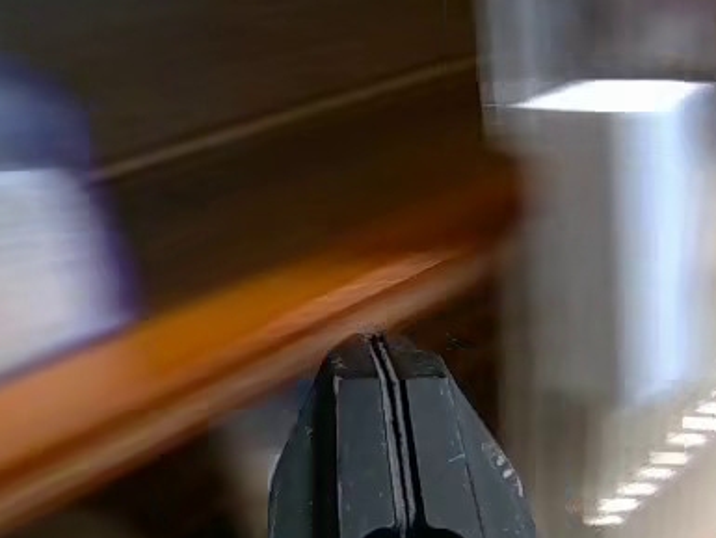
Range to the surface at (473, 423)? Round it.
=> Depth: 8 cm.
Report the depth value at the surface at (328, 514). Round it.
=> I'd say 7 cm.
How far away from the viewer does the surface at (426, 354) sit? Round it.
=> Looks like 10 cm.
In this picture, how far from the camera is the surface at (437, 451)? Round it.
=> Maybe 8 cm.
